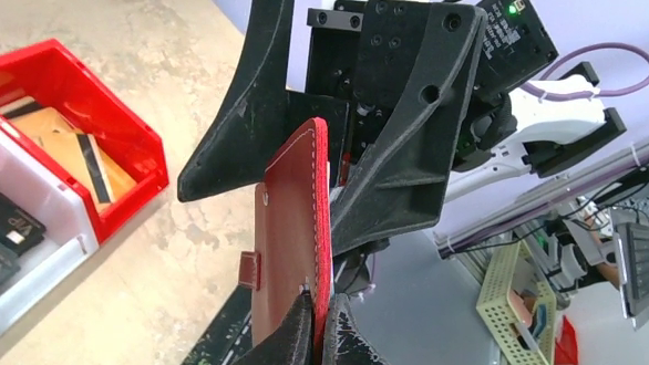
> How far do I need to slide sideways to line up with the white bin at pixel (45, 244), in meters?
left 0.283
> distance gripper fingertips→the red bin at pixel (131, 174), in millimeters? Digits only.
446
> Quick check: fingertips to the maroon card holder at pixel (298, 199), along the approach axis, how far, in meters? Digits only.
0.025
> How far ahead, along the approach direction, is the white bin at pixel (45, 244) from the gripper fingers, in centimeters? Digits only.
18.8
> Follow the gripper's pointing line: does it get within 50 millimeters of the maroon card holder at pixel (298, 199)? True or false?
True
